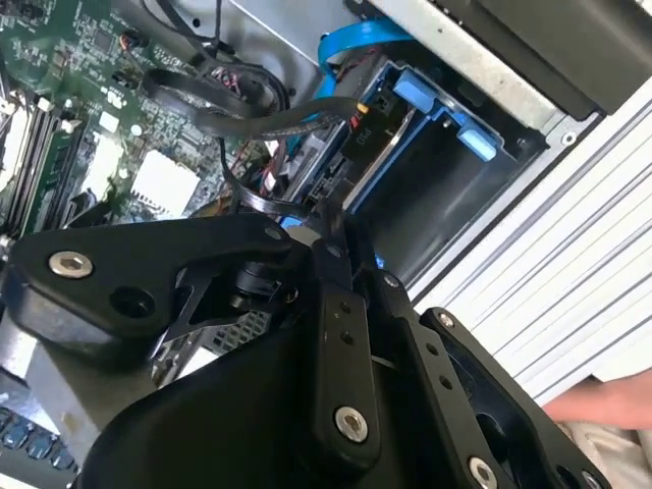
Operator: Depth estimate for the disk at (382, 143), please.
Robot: 172 mm.
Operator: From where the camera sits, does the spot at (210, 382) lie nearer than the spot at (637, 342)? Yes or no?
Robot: Yes.
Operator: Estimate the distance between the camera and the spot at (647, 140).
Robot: 288 mm.
